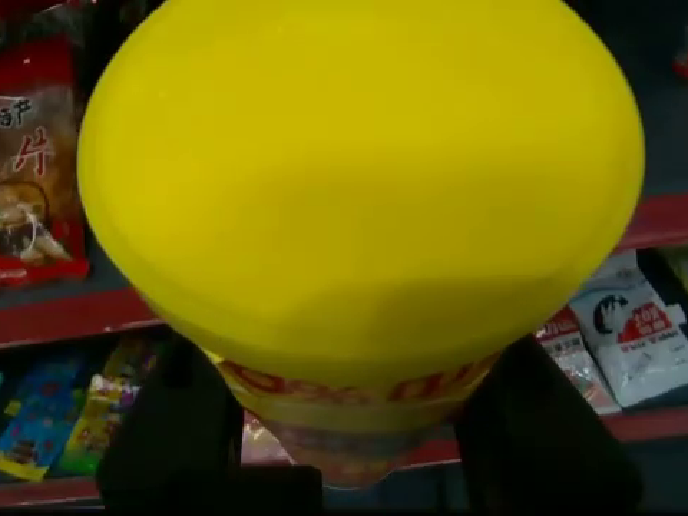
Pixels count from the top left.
Prompt: what depth is pixel (641, 328) at
No need to be exact.
Response: Around 0.71 m

Prompt: what depth is pixel (671, 95) at
No need to be exact.
Response: Around 0.46 m

Prompt: what depth is pixel (62, 194) at
No need to be exact.
Response: Around 0.42 m

